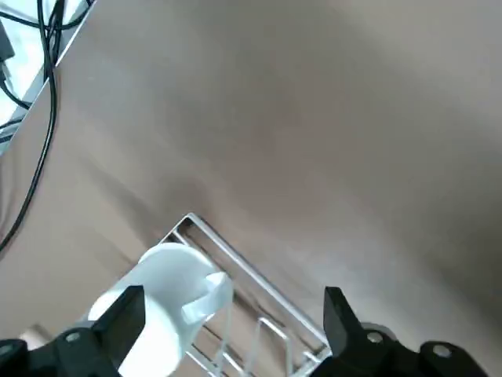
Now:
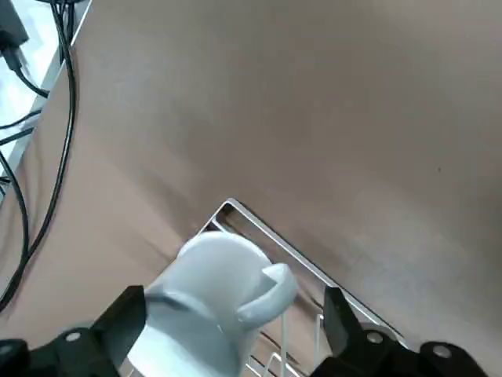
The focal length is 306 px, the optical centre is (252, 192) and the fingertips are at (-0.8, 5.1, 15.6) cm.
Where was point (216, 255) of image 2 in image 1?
[171, 262]
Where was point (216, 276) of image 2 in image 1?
[170, 280]
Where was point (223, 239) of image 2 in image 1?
[177, 248]
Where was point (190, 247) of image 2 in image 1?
[151, 253]
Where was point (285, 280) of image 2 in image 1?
[222, 285]
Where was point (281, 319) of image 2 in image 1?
[227, 319]
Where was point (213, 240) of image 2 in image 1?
[170, 249]
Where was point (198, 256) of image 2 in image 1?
[156, 262]
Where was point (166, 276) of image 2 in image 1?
[127, 280]
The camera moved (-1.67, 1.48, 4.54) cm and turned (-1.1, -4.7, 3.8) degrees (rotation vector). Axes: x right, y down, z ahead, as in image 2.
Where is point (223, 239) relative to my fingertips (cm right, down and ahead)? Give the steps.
In image 1: (177, 248)
Lens distortion: small
Corrected for the turn = (177, 248) rotated by (1.1, 4.7, -3.8) degrees = (207, 245)
Disparity in x = 207 - 223 = -16 px
Pixels from centre = 207 - 252 = -45 px
Depth = (focal length * move right - pixels from centre * move ahead) / disparity = (306 * (-1.67) - (-45) * 4.54) / (-16) = (-511.02 - (-204.3)) / (-16) = -306.72 / (-16) = 19.2 cm
Right of the camera = (x - centre x) * depth / focal length = (223 - 252) * 19.2 / 306 = -1.8 cm
Down from the camera = (y - centre y) * depth / focal length = (239 - 192) * 19.2 / 306 = 2.9 cm
Offset = (right, down, depth) - fingertips = (-1.8, 2.9, 19.2) - (-0.8, 5.1, 15.6) = (-1.0, -2.2, 3.6) cm
Would closing now pinch that exact spot? no
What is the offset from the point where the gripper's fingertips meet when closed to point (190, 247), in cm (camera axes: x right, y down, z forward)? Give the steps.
In image 1: (151, 253)
Lens distortion: small
Corrected for the turn = (151, 253) rotated by (1.1, 4.7, -3.8) degrees = (182, 251)
Disparity in x = 182 - 190 = -8 px, too small to triangulate
Depth: about 19.2 cm
Right of the camera = (x - centre x) * depth / focal length = (190 - 252) * 19.2 / 306 = -3.9 cm
Down from the camera = (y - centre y) * depth / focal length = (247 - 192) * 19.2 / 306 = 3.5 cm
Offset = (right, down, depth) - fingertips = (-3.9, 3.5, 19.2) - (-0.8, 5.1, 15.6) = (-3.1, -1.6, 3.6) cm
Would closing now pinch that exact spot? no
